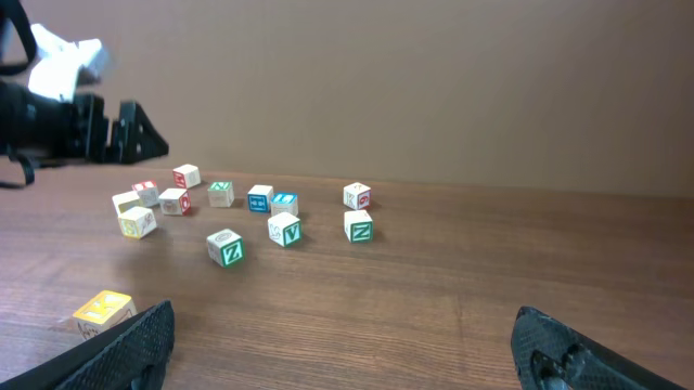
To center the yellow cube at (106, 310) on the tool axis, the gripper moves 18.7 cm to the left and 12.6 cm down.
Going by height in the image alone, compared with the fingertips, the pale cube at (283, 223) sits higher.
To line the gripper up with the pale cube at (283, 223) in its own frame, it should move 7.7 cm to the left and 14.6 cm down.
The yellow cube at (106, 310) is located 26.4 cm from the end effector's fingertips.
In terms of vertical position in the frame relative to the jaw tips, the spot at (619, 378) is further down.
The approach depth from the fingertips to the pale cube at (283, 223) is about 31.5 cm.
